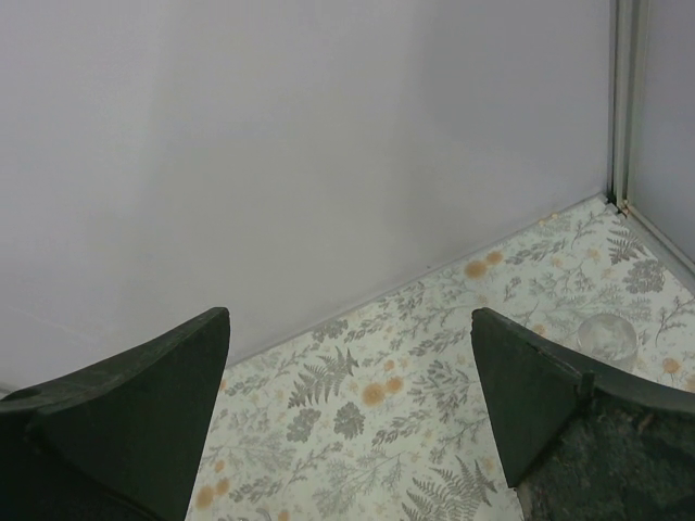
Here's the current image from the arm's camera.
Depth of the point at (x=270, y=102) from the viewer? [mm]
About 531 mm.
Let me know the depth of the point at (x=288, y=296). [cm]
Looks like 80.1 cm.
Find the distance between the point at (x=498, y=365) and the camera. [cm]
Around 12.1 cm.
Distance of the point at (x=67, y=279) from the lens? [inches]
The camera is 26.2 in from the point at (x=67, y=279).
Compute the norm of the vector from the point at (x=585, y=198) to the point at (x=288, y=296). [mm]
Roughly 578 mm.
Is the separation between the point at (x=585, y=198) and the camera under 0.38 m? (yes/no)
No
